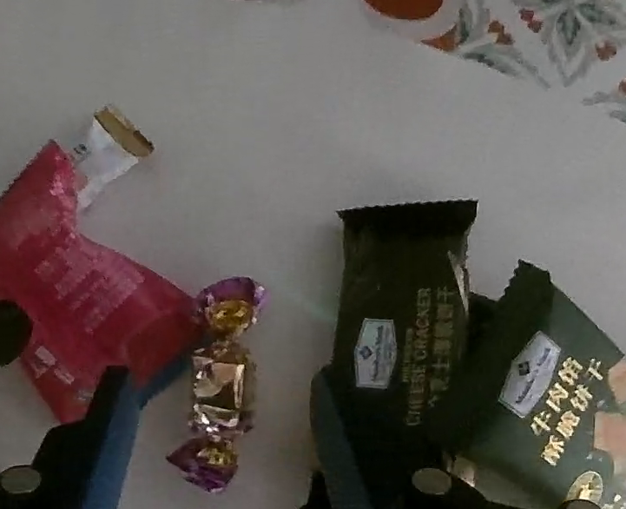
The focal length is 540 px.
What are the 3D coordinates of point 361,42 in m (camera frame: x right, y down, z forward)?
(0.019, -0.075, 0.181)

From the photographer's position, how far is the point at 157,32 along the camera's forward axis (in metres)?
0.182

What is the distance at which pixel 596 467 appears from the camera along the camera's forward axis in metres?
0.125

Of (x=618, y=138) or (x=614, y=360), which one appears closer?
(x=614, y=360)

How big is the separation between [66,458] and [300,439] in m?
0.083

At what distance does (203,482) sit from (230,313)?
47mm

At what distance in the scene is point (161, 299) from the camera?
144mm

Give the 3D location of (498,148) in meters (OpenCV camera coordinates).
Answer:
(0.063, -0.035, 0.171)

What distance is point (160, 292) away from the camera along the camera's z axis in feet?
0.476

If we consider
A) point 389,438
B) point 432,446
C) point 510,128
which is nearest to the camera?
point 389,438

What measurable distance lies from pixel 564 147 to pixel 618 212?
3.0cm

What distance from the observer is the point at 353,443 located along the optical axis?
91 millimetres

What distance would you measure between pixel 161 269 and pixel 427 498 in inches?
4.37

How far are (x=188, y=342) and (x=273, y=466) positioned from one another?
4.4cm

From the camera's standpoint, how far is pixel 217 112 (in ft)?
0.569

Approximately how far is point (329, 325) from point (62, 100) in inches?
4.90

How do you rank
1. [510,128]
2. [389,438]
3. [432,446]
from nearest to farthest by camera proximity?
[389,438], [432,446], [510,128]

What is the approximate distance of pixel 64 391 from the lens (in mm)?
138

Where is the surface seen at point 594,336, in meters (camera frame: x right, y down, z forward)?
(0.078, 0.023, 0.132)

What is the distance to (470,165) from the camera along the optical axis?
6.67 inches

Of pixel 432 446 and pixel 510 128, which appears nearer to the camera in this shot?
pixel 432 446

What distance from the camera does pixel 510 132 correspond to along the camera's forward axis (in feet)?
0.565

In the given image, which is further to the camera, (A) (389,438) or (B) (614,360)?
(B) (614,360)
